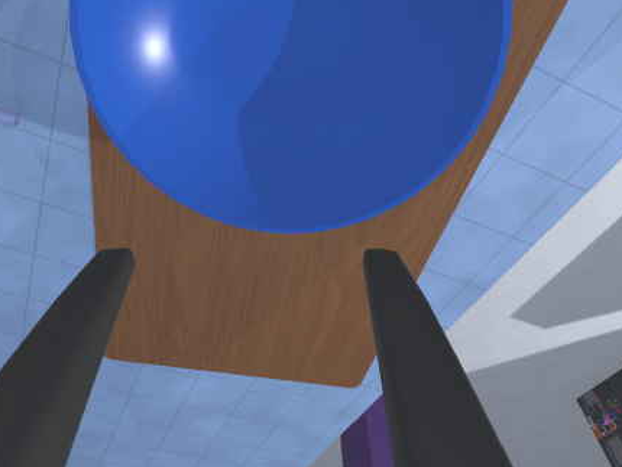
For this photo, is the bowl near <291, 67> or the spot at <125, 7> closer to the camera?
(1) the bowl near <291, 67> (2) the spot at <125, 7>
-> (2)
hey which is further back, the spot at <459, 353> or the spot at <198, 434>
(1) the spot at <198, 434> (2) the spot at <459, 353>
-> (2)
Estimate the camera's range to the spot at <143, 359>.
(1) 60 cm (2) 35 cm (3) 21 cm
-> (2)
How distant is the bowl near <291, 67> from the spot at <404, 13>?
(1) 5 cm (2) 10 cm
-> (1)
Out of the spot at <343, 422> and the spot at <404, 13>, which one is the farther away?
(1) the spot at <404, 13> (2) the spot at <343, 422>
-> (2)
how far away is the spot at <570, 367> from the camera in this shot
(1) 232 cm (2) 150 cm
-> (2)
